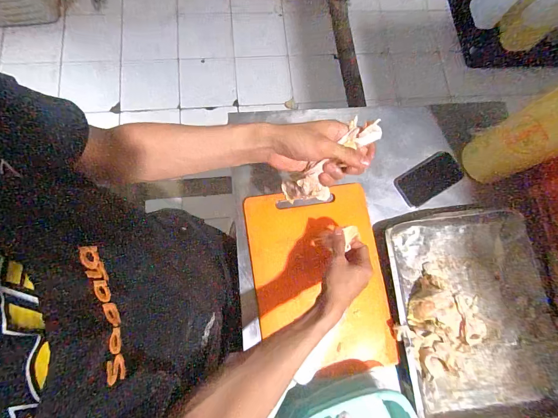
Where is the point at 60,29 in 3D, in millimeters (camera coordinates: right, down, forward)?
(-1136, -934, 1569)

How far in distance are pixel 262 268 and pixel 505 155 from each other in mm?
526

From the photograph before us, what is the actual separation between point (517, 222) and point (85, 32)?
206.2 cm

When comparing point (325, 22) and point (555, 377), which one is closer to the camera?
point (555, 377)

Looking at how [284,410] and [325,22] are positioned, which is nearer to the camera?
[284,410]

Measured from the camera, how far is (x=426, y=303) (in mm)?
562

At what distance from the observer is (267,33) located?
5.371 feet

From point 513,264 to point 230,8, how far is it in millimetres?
1733

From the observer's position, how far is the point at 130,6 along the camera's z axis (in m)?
1.56

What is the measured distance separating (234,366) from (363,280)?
8.61 inches

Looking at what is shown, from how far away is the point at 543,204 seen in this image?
59.3 cm

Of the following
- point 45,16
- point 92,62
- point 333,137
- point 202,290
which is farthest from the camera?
point 92,62

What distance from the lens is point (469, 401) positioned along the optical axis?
55.1cm

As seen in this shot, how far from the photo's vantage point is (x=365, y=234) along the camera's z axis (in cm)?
60.9

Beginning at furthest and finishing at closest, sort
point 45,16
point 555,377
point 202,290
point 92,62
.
point 92,62 → point 45,16 → point 555,377 → point 202,290

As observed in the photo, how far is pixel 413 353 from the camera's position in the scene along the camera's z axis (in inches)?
21.82

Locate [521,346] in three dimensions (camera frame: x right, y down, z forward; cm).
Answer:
(45.9, 26.0, 57.4)

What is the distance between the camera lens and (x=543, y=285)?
59.3cm

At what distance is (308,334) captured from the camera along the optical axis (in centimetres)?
40.2

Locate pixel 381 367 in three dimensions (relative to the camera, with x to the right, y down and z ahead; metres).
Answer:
(0.186, 0.285, 0.545)

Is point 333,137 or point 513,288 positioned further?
point 513,288

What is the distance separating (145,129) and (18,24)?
5.761 feet

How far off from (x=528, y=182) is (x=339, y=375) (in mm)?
522
